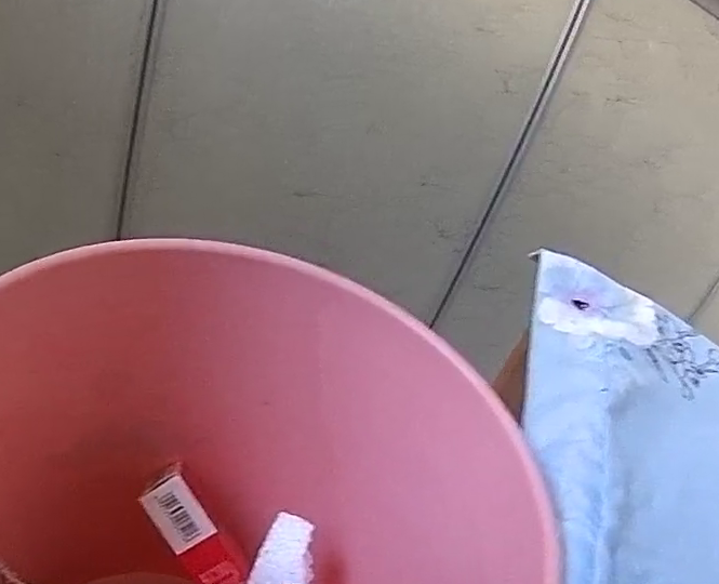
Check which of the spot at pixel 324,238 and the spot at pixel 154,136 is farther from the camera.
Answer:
the spot at pixel 324,238
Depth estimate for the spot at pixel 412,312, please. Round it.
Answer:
~32 inches
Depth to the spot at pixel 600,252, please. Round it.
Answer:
~32 inches
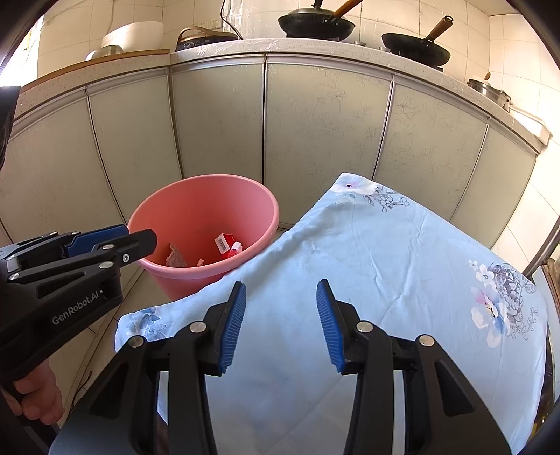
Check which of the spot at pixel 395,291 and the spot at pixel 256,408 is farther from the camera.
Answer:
the spot at pixel 395,291
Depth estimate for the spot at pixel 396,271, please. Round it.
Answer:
~9 inches
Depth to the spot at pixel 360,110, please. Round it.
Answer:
~22 inches
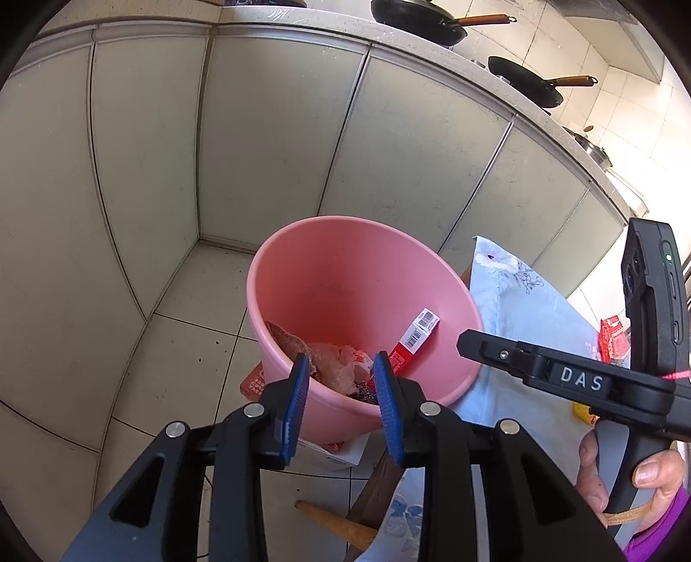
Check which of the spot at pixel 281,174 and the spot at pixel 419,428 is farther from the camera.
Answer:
the spot at pixel 281,174
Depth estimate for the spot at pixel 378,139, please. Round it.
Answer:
~22 inches
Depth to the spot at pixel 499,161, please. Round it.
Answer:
~22 inches
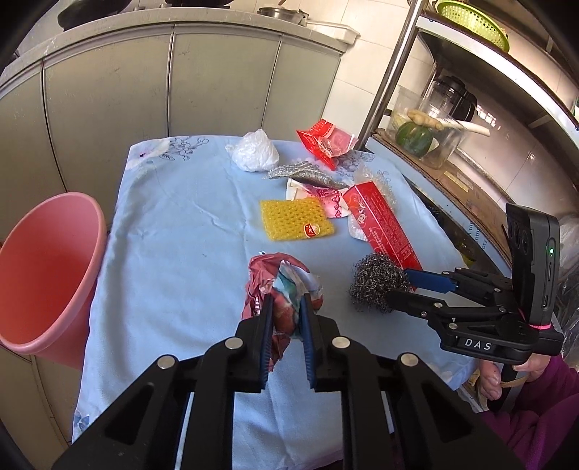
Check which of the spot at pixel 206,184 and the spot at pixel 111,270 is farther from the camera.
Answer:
the spot at pixel 206,184
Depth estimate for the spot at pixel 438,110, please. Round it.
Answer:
~14 inches
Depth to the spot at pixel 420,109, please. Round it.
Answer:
~15 inches
